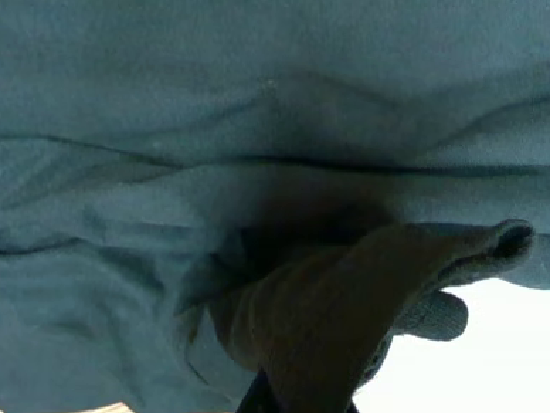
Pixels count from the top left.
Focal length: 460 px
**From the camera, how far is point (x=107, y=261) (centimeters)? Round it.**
23 cm.

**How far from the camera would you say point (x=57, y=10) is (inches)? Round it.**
8 in.

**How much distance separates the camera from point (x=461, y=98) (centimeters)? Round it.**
19 cm.

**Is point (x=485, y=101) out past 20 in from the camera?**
No.

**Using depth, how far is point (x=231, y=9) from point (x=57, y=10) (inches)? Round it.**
3 in.

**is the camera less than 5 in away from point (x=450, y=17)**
No.

